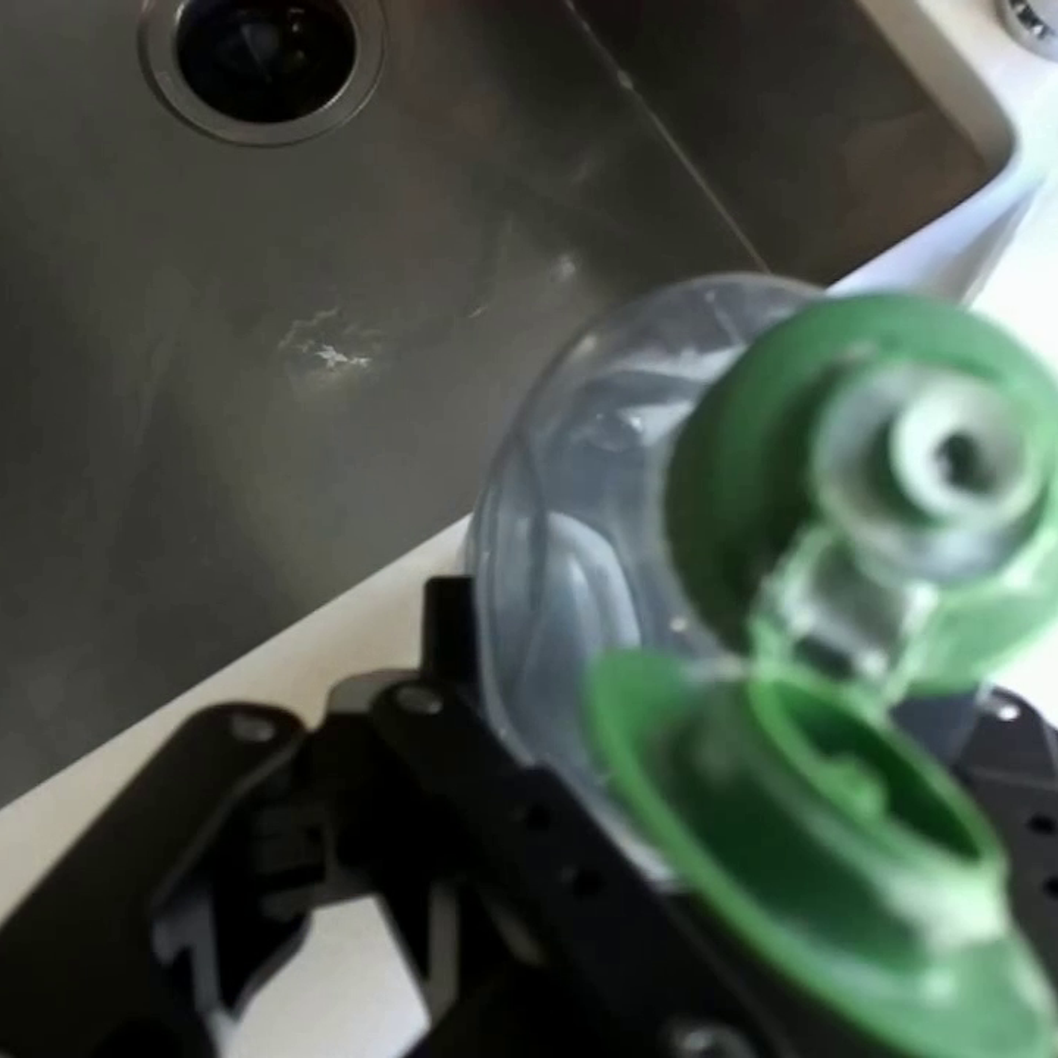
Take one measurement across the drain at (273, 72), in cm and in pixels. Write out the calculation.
Physical size ~ 11.1 cm
Opposite edges: (149, 72), (378, 72)
Size in the image = 378 - 149 = 229 px
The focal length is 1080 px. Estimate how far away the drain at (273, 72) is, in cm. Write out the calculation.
Depth = focal length * physical size / size in the image = 1080 * 11.1 / 229 = 52.3 cm
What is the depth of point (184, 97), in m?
0.519
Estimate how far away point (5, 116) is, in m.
0.509
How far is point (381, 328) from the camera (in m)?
0.498
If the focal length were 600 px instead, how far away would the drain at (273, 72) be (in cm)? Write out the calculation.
Depth = focal length * physical size / size in the image = 600 * 11.1 / 229 = 29.1 cm
